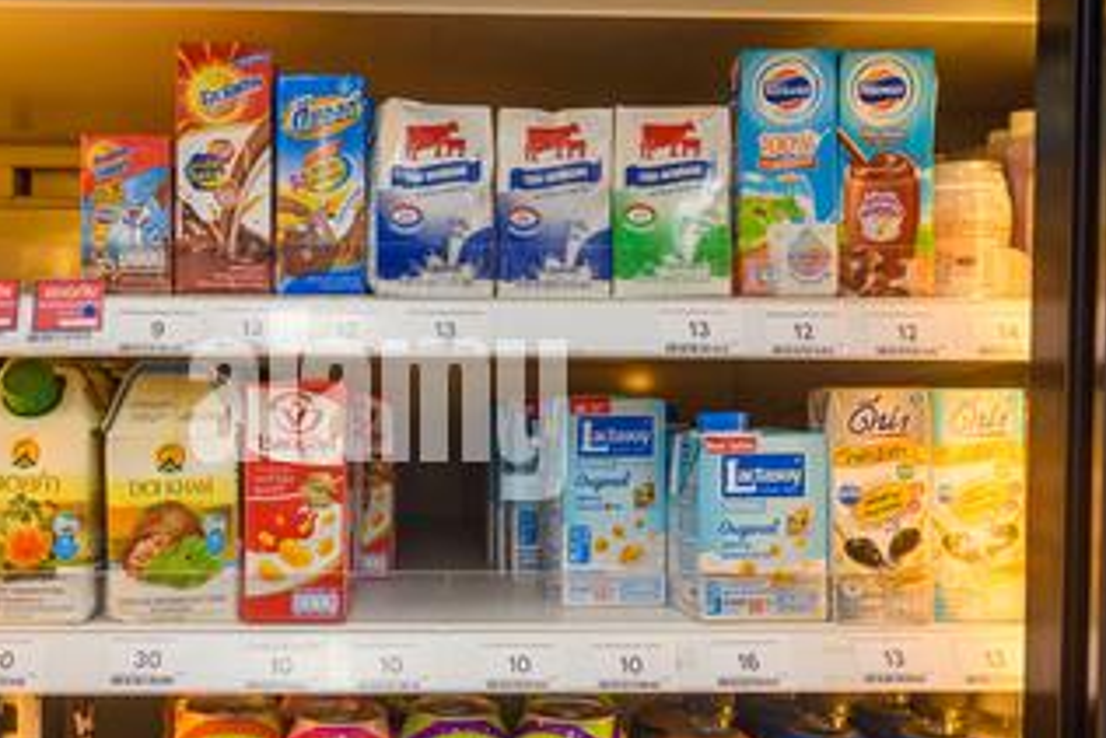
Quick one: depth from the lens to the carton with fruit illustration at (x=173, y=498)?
About 744 mm
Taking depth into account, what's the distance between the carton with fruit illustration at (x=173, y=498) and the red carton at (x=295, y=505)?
About 68 mm
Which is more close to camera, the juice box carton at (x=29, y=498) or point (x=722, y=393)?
The juice box carton at (x=29, y=498)
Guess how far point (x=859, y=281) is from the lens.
About 741 mm
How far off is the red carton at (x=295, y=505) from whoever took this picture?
About 740 mm
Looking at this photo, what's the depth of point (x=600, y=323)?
About 702 mm
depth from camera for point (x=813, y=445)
About 742 mm
